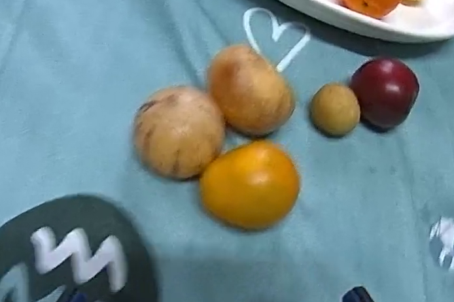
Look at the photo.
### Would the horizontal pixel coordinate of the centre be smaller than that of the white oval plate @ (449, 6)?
Yes

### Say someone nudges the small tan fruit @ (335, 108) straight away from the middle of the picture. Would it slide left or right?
Right

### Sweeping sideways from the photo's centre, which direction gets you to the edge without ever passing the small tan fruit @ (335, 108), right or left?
Left

